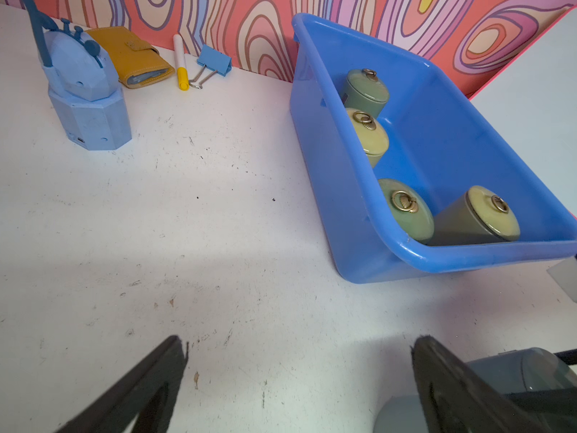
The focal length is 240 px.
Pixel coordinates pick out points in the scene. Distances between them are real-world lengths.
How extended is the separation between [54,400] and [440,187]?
526mm

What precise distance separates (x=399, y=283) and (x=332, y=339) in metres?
0.123

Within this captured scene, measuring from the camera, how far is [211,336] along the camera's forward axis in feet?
0.708

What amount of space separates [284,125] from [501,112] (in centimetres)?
52.5

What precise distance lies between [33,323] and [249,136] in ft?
0.957

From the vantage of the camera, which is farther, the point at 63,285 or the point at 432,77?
the point at 432,77

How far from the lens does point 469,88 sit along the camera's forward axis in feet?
2.019

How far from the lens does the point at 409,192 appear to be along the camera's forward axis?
0.254m

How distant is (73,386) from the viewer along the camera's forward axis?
176 millimetres

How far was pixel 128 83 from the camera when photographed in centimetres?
33.7

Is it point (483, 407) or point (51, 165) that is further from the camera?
point (51, 165)

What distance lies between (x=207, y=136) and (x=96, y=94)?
0.127 meters

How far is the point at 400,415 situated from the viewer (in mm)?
205

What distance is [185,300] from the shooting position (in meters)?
0.224

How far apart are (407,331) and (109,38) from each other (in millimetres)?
543

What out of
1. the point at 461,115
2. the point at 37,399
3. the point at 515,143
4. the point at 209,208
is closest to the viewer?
the point at 37,399

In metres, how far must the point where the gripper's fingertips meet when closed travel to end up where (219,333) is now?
0.147

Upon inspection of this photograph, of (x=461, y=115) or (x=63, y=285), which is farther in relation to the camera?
(x=461, y=115)

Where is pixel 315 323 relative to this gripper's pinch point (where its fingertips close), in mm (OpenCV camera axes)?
(24, 54, 153)

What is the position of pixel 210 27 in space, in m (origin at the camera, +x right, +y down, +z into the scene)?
(-0.139, -0.317, 0.437)

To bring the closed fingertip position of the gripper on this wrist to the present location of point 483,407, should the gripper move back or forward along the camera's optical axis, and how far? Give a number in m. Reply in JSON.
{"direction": "back", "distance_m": 0.035}

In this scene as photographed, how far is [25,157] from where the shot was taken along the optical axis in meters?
0.249

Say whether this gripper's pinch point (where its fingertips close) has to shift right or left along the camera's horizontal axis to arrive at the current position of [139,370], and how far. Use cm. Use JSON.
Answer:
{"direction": "left", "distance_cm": 5.0}

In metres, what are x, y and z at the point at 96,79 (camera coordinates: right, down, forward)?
(-0.175, -0.116, 0.226)

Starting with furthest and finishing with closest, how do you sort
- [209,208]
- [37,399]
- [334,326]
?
[209,208], [334,326], [37,399]

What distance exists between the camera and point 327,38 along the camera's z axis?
38.7 centimetres

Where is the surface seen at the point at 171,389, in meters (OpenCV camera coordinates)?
(-0.042, 0.058, 0.090)
